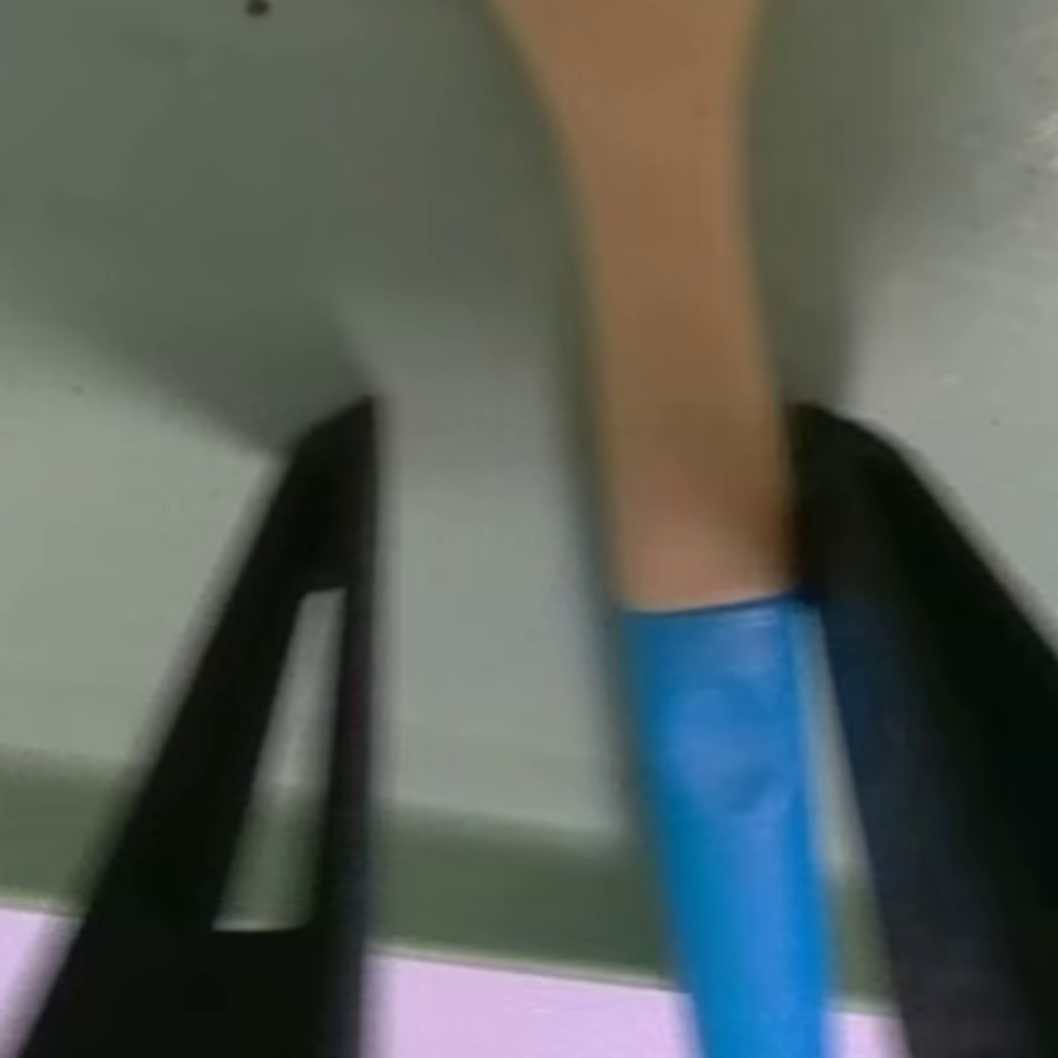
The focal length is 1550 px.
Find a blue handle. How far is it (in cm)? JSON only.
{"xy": [716, 658], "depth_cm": 12.4}
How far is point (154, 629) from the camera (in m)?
0.14
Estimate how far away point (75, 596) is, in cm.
13.6
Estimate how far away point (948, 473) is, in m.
0.13
